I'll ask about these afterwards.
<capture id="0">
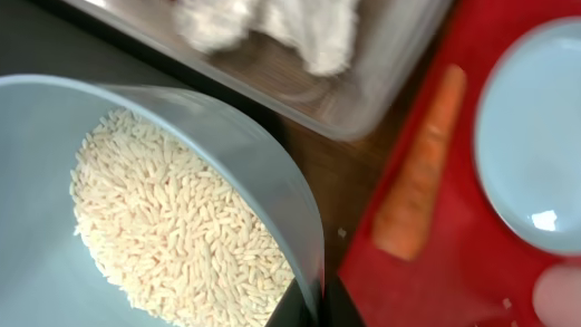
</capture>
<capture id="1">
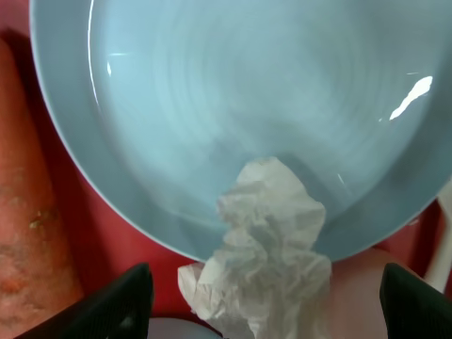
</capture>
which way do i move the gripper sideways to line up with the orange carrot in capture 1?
left
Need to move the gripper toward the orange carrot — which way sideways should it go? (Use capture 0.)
right
